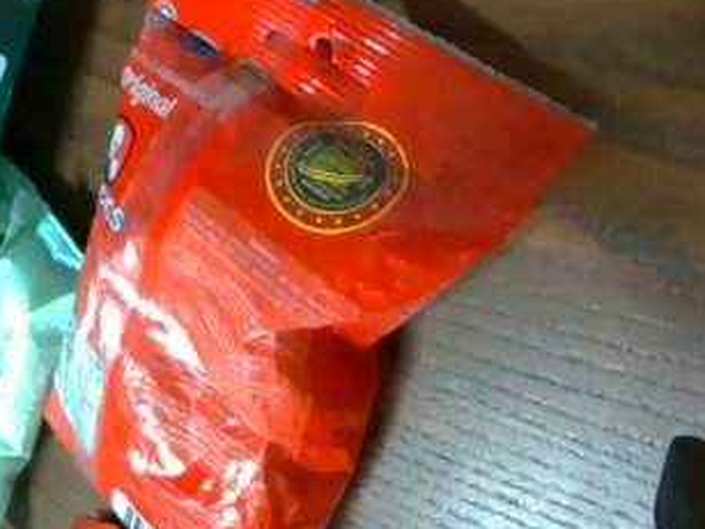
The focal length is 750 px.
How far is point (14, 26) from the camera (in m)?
0.227
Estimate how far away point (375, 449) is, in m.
0.180
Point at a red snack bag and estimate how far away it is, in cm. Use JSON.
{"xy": [334, 159], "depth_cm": 15.1}
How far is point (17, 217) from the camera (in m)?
0.234
